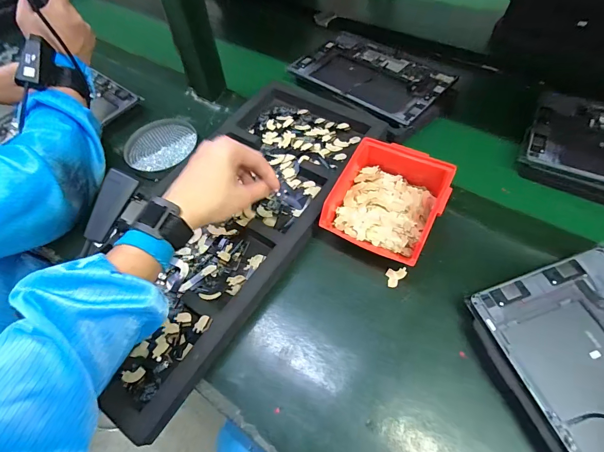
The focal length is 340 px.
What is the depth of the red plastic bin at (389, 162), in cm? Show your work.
Edges: (411, 148), (365, 250)
Physical span ≈ 13.9 cm
Apparent span = √((411 − 365)² + (250 − 148)²) = 112 px
Depth = focal length × physical span ÷ apparent span = 340 × 13.9 ÷ 112 = 42.2 cm
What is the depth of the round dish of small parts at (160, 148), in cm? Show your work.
Edges: (125, 162), (194, 128)
Physical span ≈ 12.5 cm
Apparent span = √((194 − 125)² + (162 − 128)²) = 77 px
Depth = focal length × physical span ÷ apparent span = 340 × 12.5 ÷ 77 = 55.2 cm
